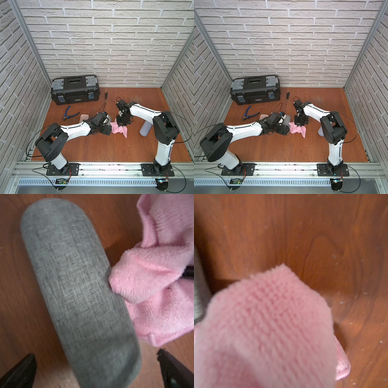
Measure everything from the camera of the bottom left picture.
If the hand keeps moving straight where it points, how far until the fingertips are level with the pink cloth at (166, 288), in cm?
2.9 cm.

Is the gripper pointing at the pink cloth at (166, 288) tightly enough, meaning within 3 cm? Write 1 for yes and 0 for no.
0

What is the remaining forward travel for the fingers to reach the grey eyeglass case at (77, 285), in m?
0.021 m.

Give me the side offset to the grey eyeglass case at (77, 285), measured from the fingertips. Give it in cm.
Left 1.6 cm.

